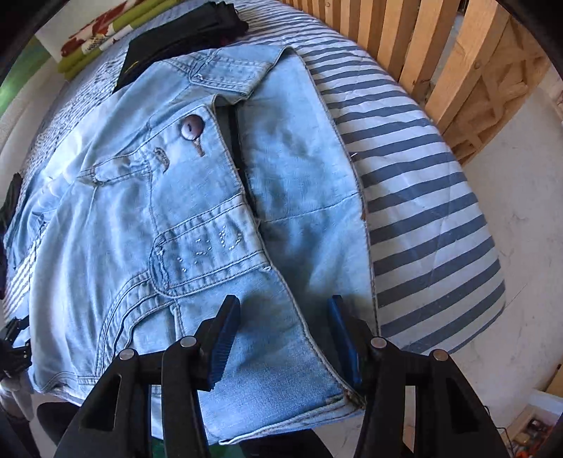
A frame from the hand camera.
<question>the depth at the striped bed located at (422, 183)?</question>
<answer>Approx. 0.143 metres</answer>
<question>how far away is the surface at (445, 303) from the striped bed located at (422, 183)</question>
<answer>Approx. 0.094 metres</answer>
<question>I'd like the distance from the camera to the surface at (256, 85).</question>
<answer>Approx. 0.186 metres</answer>
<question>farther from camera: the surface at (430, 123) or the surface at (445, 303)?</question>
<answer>The surface at (430, 123)</answer>
